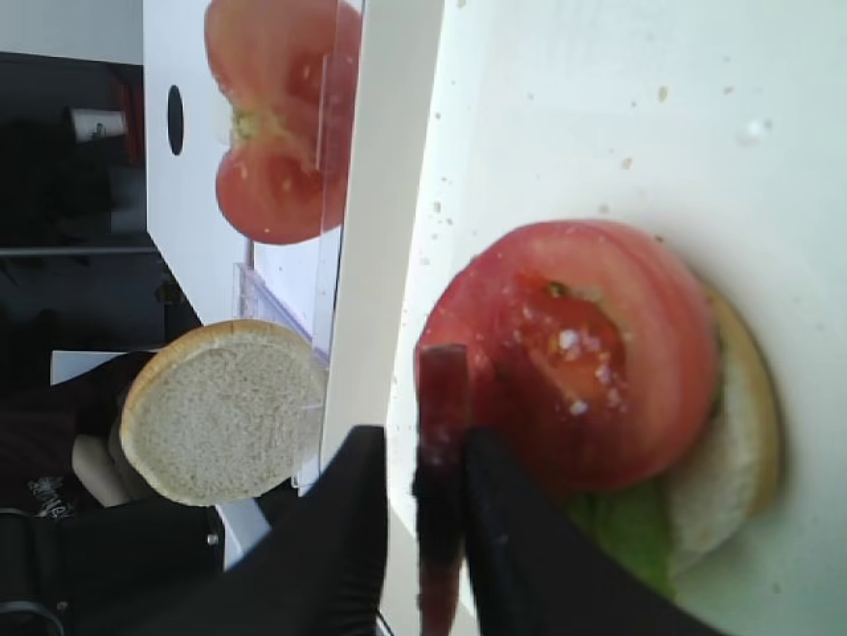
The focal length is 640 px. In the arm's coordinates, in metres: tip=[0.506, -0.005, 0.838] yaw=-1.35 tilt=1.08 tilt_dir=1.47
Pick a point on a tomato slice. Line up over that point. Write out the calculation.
Tomato slice: at (624, 351)
Spot straight below the gripper: (565, 448)
Gap right in the image ≈ 0.013 m
Gap up in the image ≈ 0.023 m
Image right, in the arm's axes = (cos(yaw), sin(yaw)) = (cos(-1.35), sin(-1.35)) = (0.219, -0.976)
Image up, in the arm's axes = (-sin(yaw), cos(yaw)) = (0.976, 0.219)
Move = gap right * image right + gap up * image up = 0.013 * (0.219, -0.976) + 0.023 * (0.976, 0.219) = (0.025, -0.008) m
New position = tip + move = (0.506, -0.005) + (0.025, -0.008) = (0.531, -0.013) m
Distance to move = sqrt(0.025^2 + (-0.008)^2) = 0.026 m
Lined up already (within 0.02 m)? 0.026 >= 0.02, so no
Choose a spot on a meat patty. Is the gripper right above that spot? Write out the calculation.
Meat patty: at (442, 396)
Spot straight below the gripper: (565, 448)
Gap right in the image ≈ 0.009 m, after correcting for the viewing angle (in raw pixels, the point is left of the landing spot)
Gap up in the image ≈ 0.016 m
Image right, in the arm's axes = (cos(yaw), sin(yaw)) = (cos(-1.35), sin(-1.35)) = (0.219, -0.976)
Image up, in the arm's axes = (-sin(yaw), cos(yaw)) = (0.976, 0.219)
Move = gap right * image right + gap up * image up = 0.009 * (0.219, -0.976) + 0.016 * (0.976, 0.219) = (0.018, -0.005) m
New position = tip + move = (0.506, -0.005) + (0.018, -0.005) = (0.524, -0.010) m
Distance to move = sqrt(0.018^2 + (-0.005)^2) = 0.019 m
Lined up (within 0.02 m)? 0.019 < 0.02, so yes
